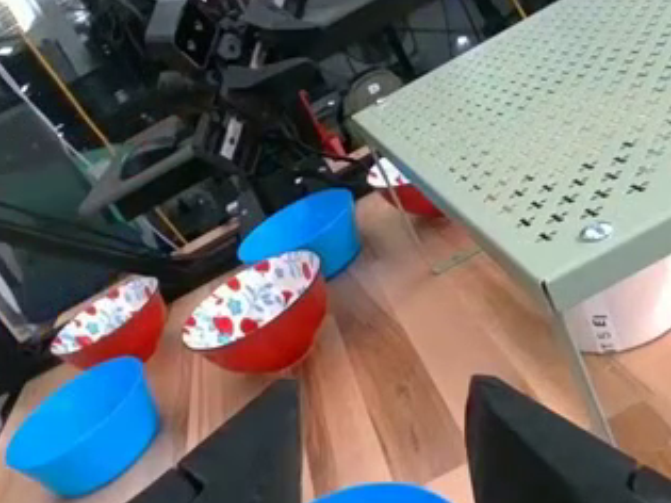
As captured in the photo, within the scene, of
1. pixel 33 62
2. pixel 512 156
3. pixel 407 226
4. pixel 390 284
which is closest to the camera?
pixel 512 156

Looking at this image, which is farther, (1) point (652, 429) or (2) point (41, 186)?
(2) point (41, 186)

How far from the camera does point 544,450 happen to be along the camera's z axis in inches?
3.02

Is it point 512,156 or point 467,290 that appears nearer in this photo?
point 512,156

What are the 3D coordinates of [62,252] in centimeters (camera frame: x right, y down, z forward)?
(-29.5, 0.2, 74.1)

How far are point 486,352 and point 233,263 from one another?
42.0 cm

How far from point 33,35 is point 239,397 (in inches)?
93.11

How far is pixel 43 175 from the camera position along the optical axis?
261.6cm

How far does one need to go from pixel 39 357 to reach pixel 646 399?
68.0 centimetres

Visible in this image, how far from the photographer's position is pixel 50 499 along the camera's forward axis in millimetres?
515

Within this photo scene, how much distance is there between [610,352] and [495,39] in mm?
225

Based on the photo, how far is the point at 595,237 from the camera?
20.3cm

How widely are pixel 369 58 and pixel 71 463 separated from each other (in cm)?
43.0

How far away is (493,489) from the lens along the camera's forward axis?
89 mm

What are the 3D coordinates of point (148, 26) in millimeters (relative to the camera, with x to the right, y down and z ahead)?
(-151, -180, 561)

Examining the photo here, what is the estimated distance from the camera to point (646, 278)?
0.343 metres

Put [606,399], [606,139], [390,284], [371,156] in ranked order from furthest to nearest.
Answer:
[371,156]
[390,284]
[606,399]
[606,139]

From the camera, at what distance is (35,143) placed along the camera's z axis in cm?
258.1

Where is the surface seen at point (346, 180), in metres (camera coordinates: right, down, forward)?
(0.012, -0.082, 0.809)

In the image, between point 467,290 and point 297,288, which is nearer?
point 467,290

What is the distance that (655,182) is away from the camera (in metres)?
0.214

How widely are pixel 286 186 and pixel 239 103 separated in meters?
0.199

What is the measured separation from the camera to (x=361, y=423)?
0.415 metres
